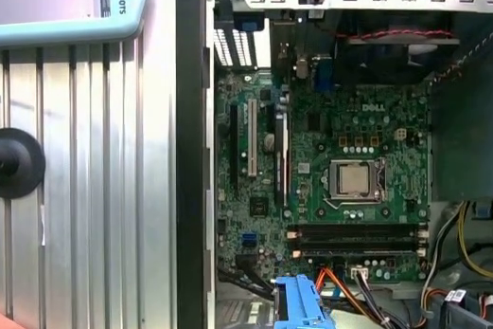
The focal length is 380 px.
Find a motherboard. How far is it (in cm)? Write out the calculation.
Pixel: (323, 170)
Edges: (319, 267), (323, 90)
Size in the image = sqrt((323 - 319)^2 + (267 - 90)^2) = 177 px
True size: about 20.4 cm
Distance from the camera = focal length * true size / size in the image = 380 * 20.4 / 177 = 43.8 cm
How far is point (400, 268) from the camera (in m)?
0.43
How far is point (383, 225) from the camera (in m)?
0.43
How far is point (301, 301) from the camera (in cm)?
18.9
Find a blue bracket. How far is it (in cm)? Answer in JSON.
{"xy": [123, 23], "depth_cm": 40.2}
